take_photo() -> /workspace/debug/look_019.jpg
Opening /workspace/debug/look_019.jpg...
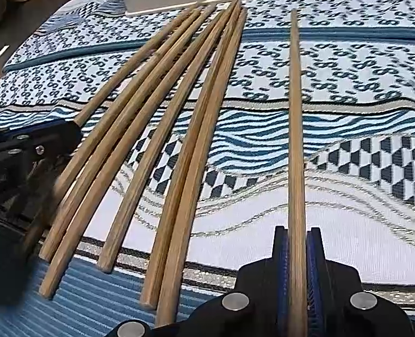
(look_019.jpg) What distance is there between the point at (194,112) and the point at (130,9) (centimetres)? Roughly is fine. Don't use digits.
twenty centimetres
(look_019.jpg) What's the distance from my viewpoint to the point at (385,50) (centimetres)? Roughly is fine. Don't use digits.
eighteen centimetres
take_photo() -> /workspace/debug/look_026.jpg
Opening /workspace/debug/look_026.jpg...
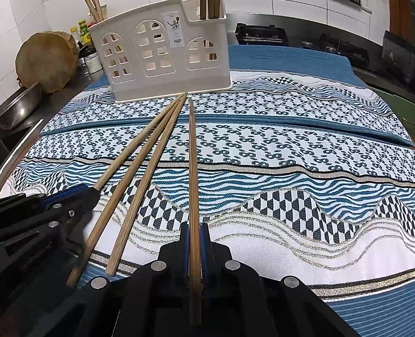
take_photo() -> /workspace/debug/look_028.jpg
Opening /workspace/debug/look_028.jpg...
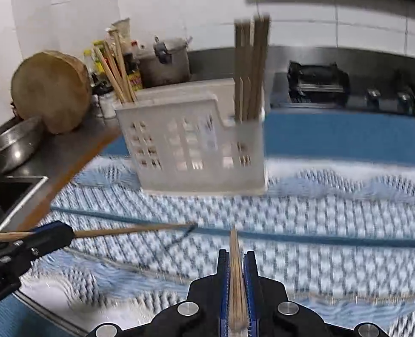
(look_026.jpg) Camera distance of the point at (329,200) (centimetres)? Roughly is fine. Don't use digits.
thirteen centimetres
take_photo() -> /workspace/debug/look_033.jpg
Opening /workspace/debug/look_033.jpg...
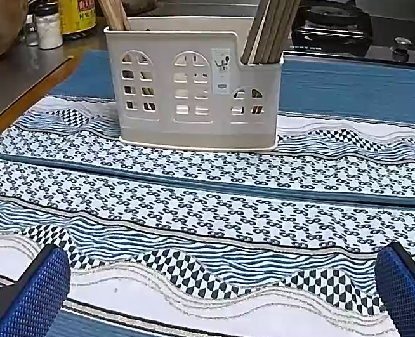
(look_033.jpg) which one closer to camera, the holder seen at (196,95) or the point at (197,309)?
the point at (197,309)
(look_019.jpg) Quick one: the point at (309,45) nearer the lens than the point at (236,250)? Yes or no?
no
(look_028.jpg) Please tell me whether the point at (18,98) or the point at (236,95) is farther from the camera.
the point at (18,98)
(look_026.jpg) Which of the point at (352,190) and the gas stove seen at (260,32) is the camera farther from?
the gas stove seen at (260,32)
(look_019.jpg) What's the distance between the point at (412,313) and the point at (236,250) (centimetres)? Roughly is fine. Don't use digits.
seven centimetres
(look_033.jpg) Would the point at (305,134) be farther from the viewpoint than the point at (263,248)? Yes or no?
yes
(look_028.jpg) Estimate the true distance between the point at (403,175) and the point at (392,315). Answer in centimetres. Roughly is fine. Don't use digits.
twenty-four centimetres
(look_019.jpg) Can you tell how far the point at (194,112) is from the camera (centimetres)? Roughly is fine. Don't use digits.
eighteen centimetres
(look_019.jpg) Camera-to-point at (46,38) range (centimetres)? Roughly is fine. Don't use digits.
thirty-six centimetres
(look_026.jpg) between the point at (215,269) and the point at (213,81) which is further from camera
the point at (213,81)
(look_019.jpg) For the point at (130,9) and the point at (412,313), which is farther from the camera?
the point at (130,9)
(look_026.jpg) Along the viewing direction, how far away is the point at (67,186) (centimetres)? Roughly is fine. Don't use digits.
seventeen centimetres
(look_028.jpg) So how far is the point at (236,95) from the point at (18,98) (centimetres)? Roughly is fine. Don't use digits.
ninety-three centimetres
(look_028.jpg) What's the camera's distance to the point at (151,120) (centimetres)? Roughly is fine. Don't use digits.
thirty-two centimetres
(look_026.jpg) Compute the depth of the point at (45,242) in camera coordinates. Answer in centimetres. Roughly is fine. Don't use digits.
seven centimetres
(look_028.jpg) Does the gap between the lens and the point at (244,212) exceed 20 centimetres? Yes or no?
yes
